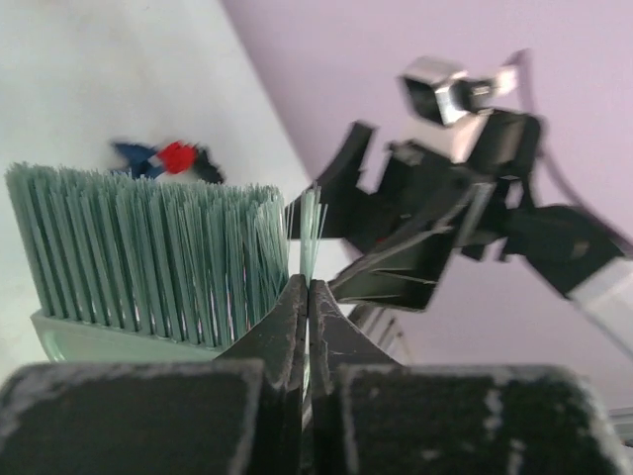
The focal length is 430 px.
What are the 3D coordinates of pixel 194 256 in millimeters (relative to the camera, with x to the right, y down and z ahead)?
(-44, 7, 153)

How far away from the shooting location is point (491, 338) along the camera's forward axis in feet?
2.301

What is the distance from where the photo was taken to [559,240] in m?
0.315

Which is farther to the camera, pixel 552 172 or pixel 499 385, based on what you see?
pixel 552 172

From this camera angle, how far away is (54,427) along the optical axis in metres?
0.031

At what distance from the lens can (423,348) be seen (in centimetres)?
75.6

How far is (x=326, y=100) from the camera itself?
2.245 feet

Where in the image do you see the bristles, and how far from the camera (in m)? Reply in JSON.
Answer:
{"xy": [145, 247], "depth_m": 0.156}

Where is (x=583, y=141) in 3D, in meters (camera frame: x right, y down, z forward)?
(0.354, -0.128, 0.561)

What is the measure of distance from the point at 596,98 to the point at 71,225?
2.018 ft

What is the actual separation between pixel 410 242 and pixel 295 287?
153 millimetres

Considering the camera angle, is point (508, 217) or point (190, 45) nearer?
point (508, 217)

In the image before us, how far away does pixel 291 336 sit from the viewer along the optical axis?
0.304 feet

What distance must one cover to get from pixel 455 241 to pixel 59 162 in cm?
31.9

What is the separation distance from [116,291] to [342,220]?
8.66 inches

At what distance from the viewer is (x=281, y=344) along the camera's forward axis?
88 mm

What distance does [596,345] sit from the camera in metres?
0.638

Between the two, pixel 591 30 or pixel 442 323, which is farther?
pixel 442 323
